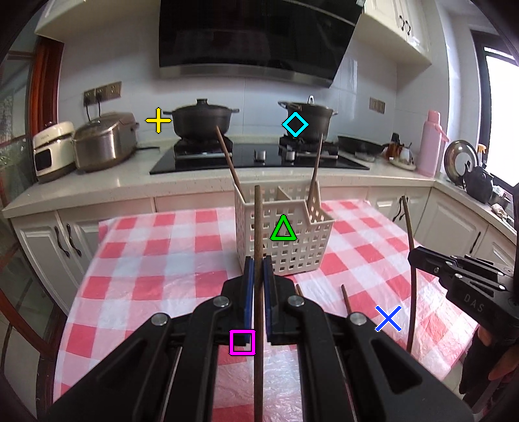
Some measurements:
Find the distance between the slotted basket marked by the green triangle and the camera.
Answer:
0.278 meters
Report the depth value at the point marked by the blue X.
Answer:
0.243 meters
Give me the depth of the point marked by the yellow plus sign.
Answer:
0.871 meters
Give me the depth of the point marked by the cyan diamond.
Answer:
0.775 meters
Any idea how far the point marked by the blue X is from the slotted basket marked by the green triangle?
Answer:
0.235 meters
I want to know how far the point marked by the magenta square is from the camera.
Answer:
0.060 meters
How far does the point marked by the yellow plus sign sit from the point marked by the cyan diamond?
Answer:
0.691 meters
